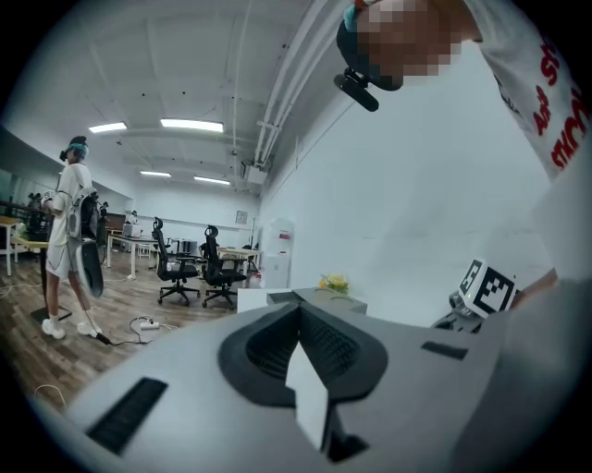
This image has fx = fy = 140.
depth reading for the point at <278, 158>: 11 feet
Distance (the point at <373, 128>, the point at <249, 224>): 18 feet
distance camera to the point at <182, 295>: 5 feet
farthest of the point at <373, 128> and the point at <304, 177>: the point at <304, 177>
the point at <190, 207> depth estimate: 15 feet
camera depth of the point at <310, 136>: 5 feet
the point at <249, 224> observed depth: 18 feet
